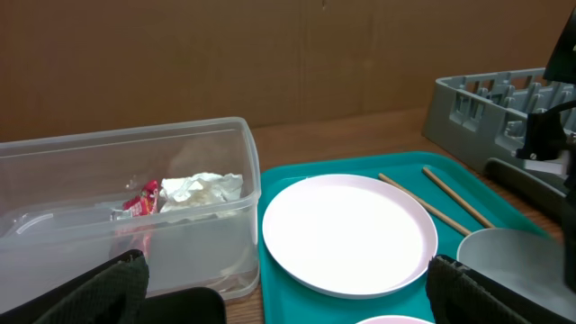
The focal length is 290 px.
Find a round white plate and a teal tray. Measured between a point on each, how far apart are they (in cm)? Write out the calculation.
Round white plate: pixel (348, 229), depth ≈ 33.9 cm
Teal tray: pixel (294, 305), depth ≈ 26.5 cm
Offset across the image ≈ 8.3 cm
Depth offset = 33.9 − 26.5 = 7.4 cm
Total distance = √(offset across the image² + depth offset²) = √(8.3² + 7.4²) = 11.1 cm
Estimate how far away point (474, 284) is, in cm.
7.3
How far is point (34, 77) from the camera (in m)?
0.492
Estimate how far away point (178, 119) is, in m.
0.581
